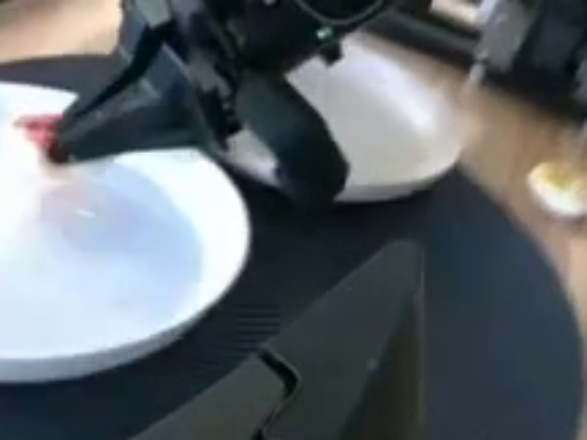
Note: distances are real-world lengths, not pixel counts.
As the crow flies, point 139,262 to point 512,357 is 0.187 m.
Seen from the camera, point 512,357 lies at a depth of 0.443 m.
Comparing how far point 9,359 and point 104,210 are from the camera, the farther is point 104,210.
In this image, the depth of point 139,262 is roughly 0.427 m.
From where the picture was taken, point 14,294 is about 0.394 m away.
